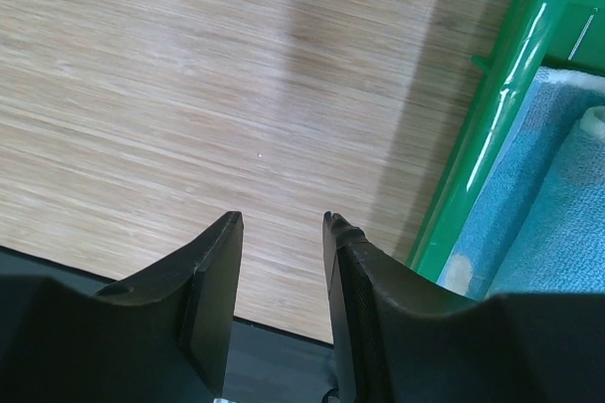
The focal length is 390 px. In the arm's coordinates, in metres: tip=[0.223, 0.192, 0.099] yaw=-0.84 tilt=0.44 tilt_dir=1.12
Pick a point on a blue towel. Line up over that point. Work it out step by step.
Blue towel: at (559, 96)
Going straight down, the gripper lands at: (310, 135)
Gap right in the image ≈ 0.116 m
Gap up in the image ≈ 0.035 m
Image right, in the arm's axes = (cos(yaw), sin(yaw)) = (cos(-0.84), sin(-0.84)) = (0.667, -0.745)
Image up, in the arm's axes = (-sin(yaw), cos(yaw)) = (0.745, 0.667)
Move = gap right × image right + gap up × image up = 0.116 × (0.667, -0.745) + 0.035 × (0.745, 0.667) = (0.103, -0.063) m
New position = tip + move = (0.223, 0.192) + (0.103, -0.063) = (0.326, 0.129) m
Distance to move = √(0.103² + (-0.063)²) = 0.121 m
Lined up before moving (within 0.02 m)? 0.121 ≥ 0.02, so no
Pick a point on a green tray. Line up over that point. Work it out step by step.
Green tray: at (552, 27)
Going straight down, the gripper lands at: (310, 135)
Gap right in the image ≈ 0.086 m
Gap up in the image ≈ 0.069 m
Image right, in the arm's axes = (cos(yaw), sin(yaw)) = (cos(-0.84), sin(-0.84)) = (0.667, -0.745)
Image up, in the arm's axes = (-sin(yaw), cos(yaw)) = (0.745, 0.667)
Move = gap right × image right + gap up × image up = 0.086 × (0.667, -0.745) + 0.069 × (0.745, 0.667) = (0.109, -0.018) m
New position = tip + move = (0.223, 0.192) + (0.109, -0.018) = (0.332, 0.174) m
Distance to move = √(0.109² + (-0.018)²) = 0.110 m
Lined up before moving (within 0.02 m)? 0.110 ≥ 0.02, so no
